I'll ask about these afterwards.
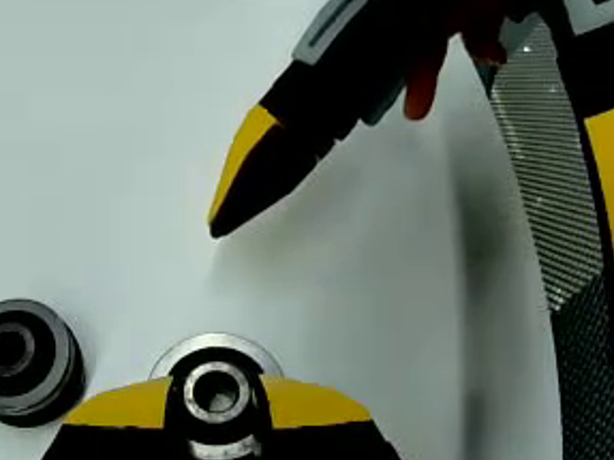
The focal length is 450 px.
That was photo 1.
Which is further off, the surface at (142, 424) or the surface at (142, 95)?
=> The surface at (142, 95)
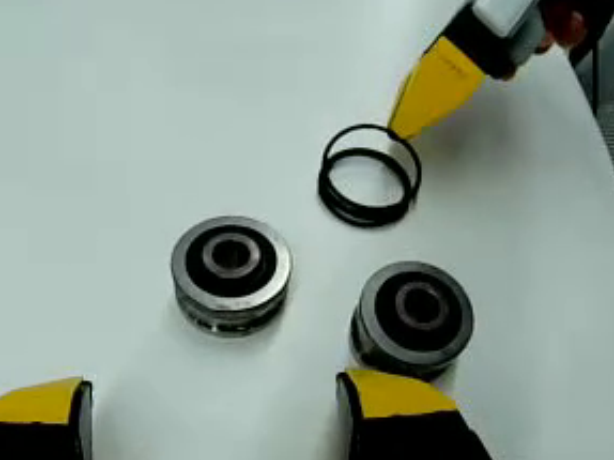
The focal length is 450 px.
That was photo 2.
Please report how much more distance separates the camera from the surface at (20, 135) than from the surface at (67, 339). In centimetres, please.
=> Approximately 6.8cm
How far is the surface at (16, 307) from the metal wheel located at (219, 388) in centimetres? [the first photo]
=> Approximately 7.3cm
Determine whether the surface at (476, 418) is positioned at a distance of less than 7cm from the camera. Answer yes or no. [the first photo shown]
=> No
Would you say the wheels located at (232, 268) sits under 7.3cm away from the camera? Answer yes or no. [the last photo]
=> No
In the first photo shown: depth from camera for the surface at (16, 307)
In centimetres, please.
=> Approximately 12.8cm
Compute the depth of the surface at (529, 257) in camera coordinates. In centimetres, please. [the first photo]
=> Approximately 19.8cm
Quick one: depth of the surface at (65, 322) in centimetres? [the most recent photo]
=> Approximately 14.7cm
